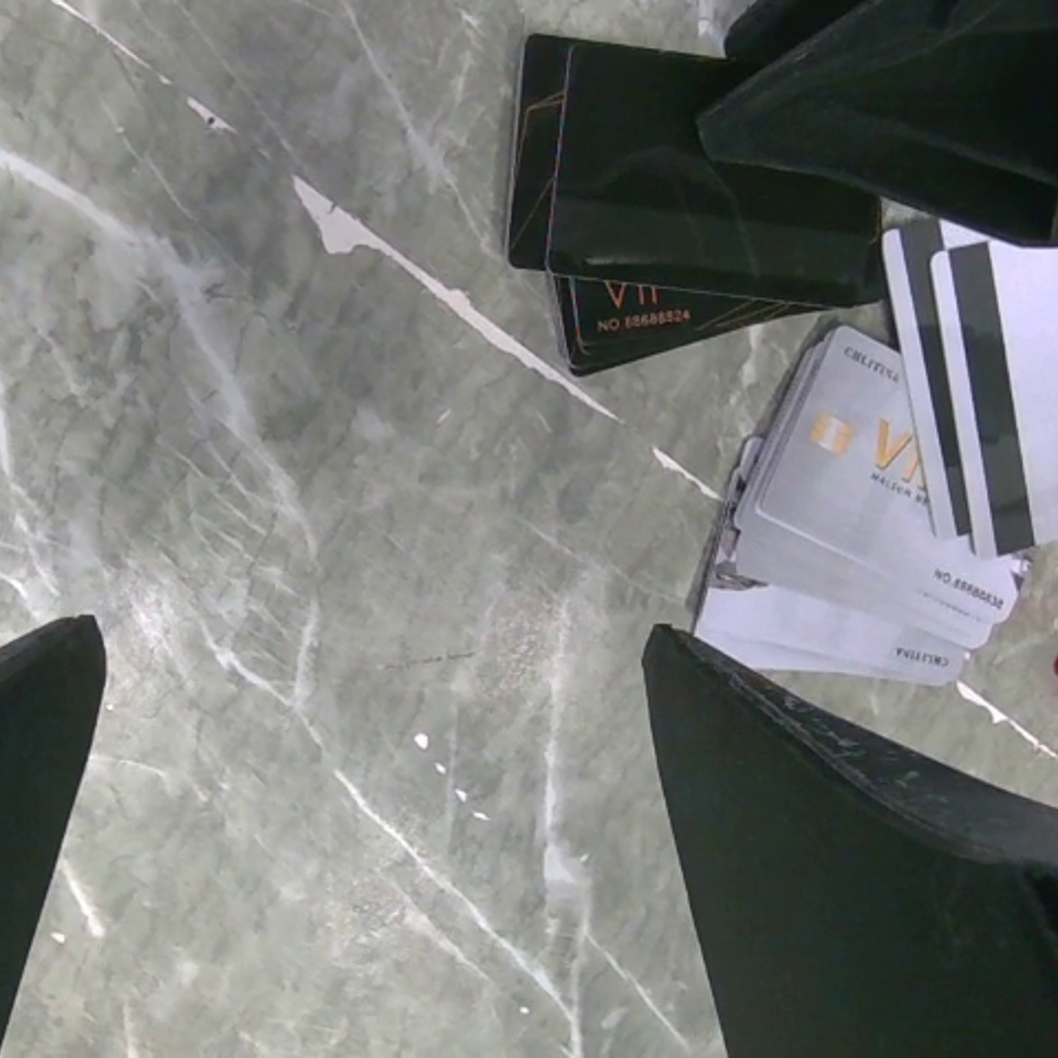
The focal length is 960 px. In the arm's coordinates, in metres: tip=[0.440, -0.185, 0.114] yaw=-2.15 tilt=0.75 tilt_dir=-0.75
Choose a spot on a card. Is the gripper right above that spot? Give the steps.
Card: pixel (1026, 320)
Where the gripper would land: (329, 543)
Offset right in the image ≈ 0.190 m
Offset up in the image ≈ 0.060 m
Image right, in the arm's axes = (cos(yaw), sin(yaw)) = (cos(-2.15), sin(-2.15)) = (-0.547, -0.837)
Image up, in the arm's axes = (-sin(yaw), cos(yaw)) = (0.837, -0.547)
Move = offset right × image right + offset up × image up = 0.190 × (-0.547, -0.837) + 0.060 × (0.837, -0.547) = (-0.054, -0.192) m
Target = tip + move = (0.440, -0.185) + (-0.054, -0.192) = (0.386, -0.377) m
Length of the move = √((-0.054)² + (-0.192)²) = 0.199 m
Lined up (within 0.02 m)? 0.199 ≥ 0.02, so no
